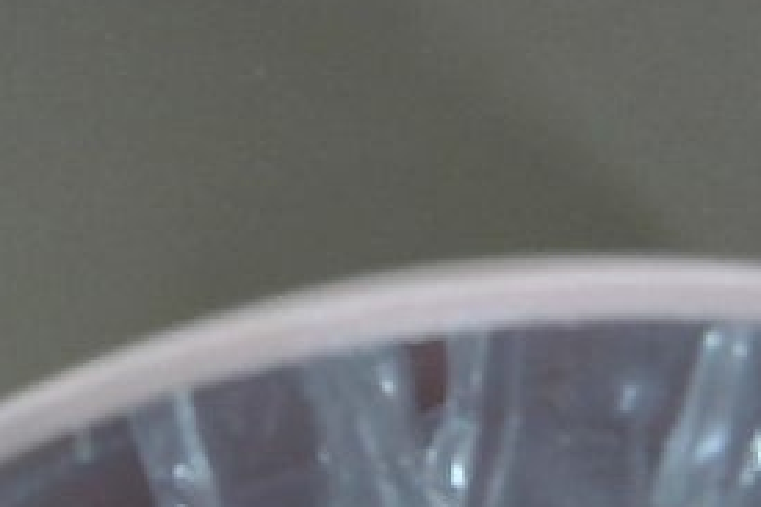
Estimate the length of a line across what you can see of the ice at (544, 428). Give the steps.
Physical size: about 2.6 cm
Endpoints: (445, 410), (657, 450)
Apparent size = sqrt((657 - 445)^2 + (450 - 410)^2) = 216 px
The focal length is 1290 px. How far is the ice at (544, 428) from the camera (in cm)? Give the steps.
Depth = focal length * physical size / apparent size = 1290 * 2.6 / 216 = 15.5 cm
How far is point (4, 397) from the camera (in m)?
0.19
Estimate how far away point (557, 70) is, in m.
0.18
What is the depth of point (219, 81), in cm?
17.9
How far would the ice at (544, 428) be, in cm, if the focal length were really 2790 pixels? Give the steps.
Depth = focal length * physical size / apparent size = 2790 * 2.6 / 216 = 33.6 cm
